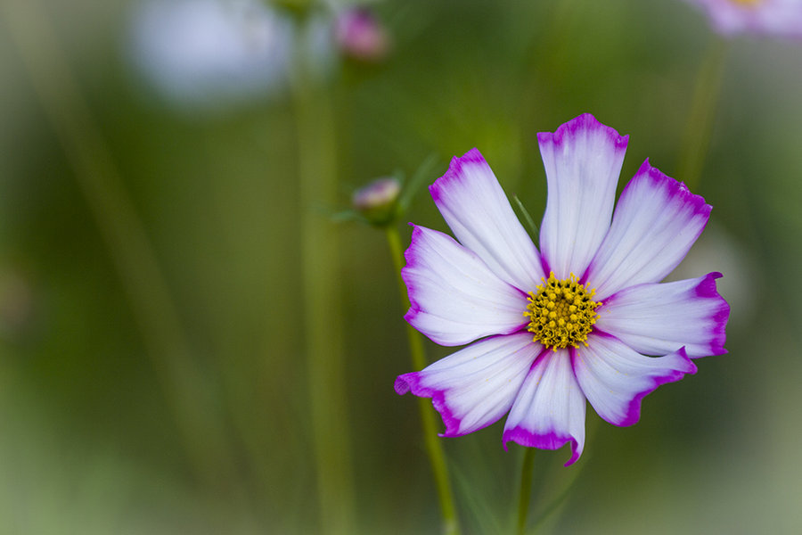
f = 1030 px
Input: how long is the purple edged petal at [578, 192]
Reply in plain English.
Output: The longest side of the purple edged petal at [578, 192] is approximately 1.3 in.
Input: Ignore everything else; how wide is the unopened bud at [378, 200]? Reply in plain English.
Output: A gripper closing on the unopened bud at [378, 200] needs an opening of about 0.4 in.
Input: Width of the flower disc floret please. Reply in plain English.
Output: The width of the flower disc floret is 0.6 in.
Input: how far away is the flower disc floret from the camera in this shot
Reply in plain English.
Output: The flower disc floret appears at a camera distance of 7.8 in.
